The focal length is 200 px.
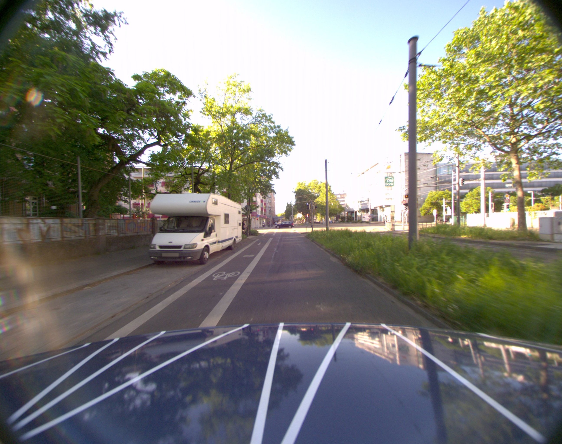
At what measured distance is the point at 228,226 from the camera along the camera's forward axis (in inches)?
408

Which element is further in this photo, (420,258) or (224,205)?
(224,205)

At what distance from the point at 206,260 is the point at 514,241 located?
16013 mm

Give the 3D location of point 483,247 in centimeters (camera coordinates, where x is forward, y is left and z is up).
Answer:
(1061, -1084, -124)

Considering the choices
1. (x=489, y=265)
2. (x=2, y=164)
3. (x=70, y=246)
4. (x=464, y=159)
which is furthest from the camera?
(x=464, y=159)

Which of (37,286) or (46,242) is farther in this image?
(46,242)

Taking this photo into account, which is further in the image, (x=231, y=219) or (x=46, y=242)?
(x=231, y=219)

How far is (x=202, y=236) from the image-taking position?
7.55 m

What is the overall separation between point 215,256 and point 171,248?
137 inches

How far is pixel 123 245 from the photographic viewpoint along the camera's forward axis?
10705 millimetres

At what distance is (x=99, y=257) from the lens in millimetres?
9204

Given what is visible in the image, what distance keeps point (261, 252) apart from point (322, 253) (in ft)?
11.1

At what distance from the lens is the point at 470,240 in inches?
481

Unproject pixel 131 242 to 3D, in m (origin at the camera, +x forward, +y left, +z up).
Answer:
(11.23, 8.58, -1.03)

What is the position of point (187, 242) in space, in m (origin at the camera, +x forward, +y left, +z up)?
(7.07, 3.38, -0.67)

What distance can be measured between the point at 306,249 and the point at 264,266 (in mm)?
4531

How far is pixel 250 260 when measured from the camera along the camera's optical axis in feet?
28.9

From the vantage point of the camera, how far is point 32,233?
6.95 m

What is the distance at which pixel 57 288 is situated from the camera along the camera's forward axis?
16.7 ft

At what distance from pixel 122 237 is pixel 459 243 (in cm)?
1983

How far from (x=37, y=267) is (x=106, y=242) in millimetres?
2842

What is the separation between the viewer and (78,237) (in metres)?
8.48

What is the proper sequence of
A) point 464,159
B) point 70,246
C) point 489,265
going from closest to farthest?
point 489,265 < point 70,246 < point 464,159
